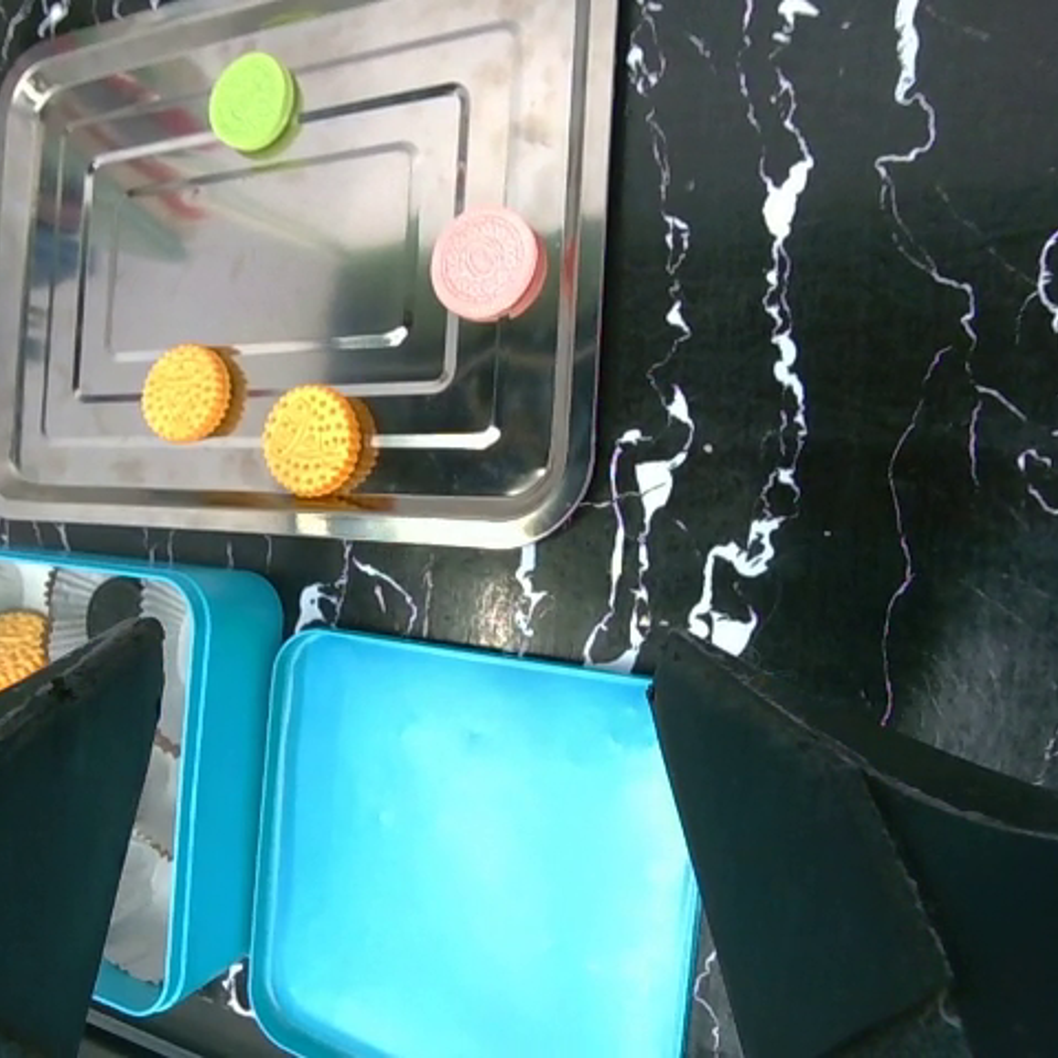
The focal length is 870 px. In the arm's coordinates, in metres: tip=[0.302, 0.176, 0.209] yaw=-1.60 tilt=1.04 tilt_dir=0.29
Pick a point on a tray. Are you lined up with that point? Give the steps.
Tray: at (144, 241)
Going straight down, the gripper lands at: (649, 632)
Offset right in the image ≈ -0.245 m
Offset up in the image ≈ 0.198 m
Image right, in the arm's axes = (cos(yaw), sin(yaw)) = (cos(-1.60), sin(-1.60)) = (-0.029, -1.000)
Image up, in the arm's axes = (-sin(yaw), cos(yaw)) = (1.000, -0.029)
Move = offset right × image right + offset up × image up = -0.245 × (-0.029, -1.000) + 0.198 × (1.000, -0.029) = (0.205, 0.239) m
New position = tip + move = (0.302, 0.176) + (0.205, 0.239) = (0.507, 0.415) m
Length of the move = √(0.205² + 0.239²) = 0.315 m
Lined up (within 0.02 m)? 0.315 ≥ 0.02, so no
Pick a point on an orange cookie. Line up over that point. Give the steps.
Orange cookie: at (188, 384)
Going straight down, the gripper lands at: (649, 632)
Offset right in the image ≈ -0.205 m
Offset up in the image ≈ 0.116 m
Image right, in the arm's axes = (cos(yaw), sin(yaw)) = (cos(-1.60), sin(-1.60)) = (-0.029, -1.000)
Image up, in the arm's axes = (-sin(yaw), cos(yaw)) = (1.000, -0.029)
Move = offset right × image right + offset up × image up = -0.205 × (-0.029, -1.000) + 0.116 × (1.000, -0.029) = (0.122, 0.202) m
New position = tip + move = (0.302, 0.176) + (0.122, 0.202) = (0.424, 0.378) m
Length of the move = √(0.122² + 0.202²) = 0.236 m
Lined up already (within 0.02 m)? 0.236 ≥ 0.02, so no
